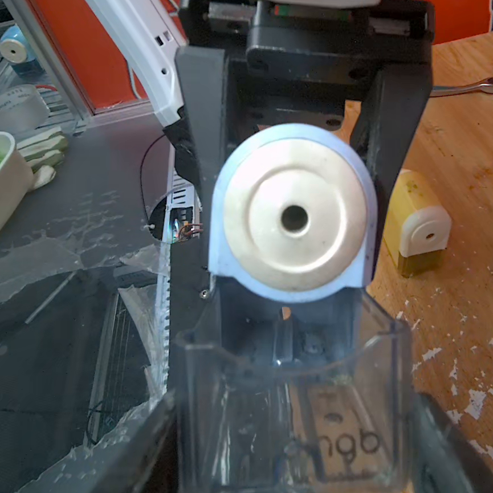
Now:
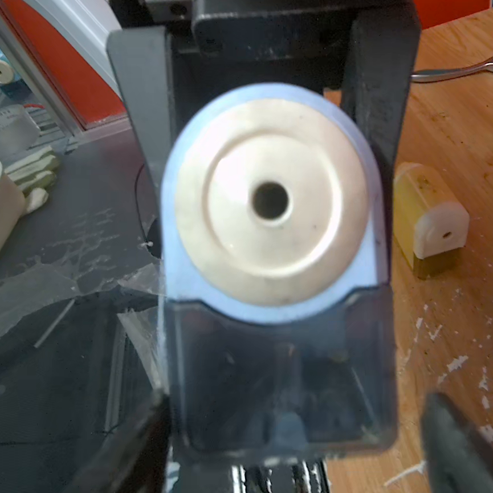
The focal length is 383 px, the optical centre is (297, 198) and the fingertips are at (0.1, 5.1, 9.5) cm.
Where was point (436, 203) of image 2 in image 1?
[422, 206]
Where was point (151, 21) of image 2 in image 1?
[211, 35]
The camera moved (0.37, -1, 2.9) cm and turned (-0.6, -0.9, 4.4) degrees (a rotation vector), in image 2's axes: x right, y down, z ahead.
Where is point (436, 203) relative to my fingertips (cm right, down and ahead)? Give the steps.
Same point in image 1: (422, 206)
Lens distortion: small
With the camera's turn undone = (422, 206) rotated by (0.6, 0.9, -4.4) degrees = (429, 192)
Shift in y = 192 − 203 = -11 px
Pixels from centre = 192 − 198 = -6 px
Depth = (focal length × move down − pixels from centre × move ahead) / shift = (383 × (-1) − (-6) × 2.9) / (-11) = (-383 − (-17.4)) / (-11) = -365.6 / (-11) = 33.2 cm
Right of the camera = (x − centre x) × depth / focal length = (436 − 297) × 33.2 / 383 = 12.0 cm
Down from the camera = (y − centre y) × depth / focal length = (203 − 198) × 33.2 / 383 = 0.4 cm
From the fingertips = (right, down, depth) − fingertips = (12.0, 0.4, 33.2) − (0.1, 5.1, 9.5) = (11.9, -4.7, 23.7) cm
If I closed now, would that point be between the fingertips? no
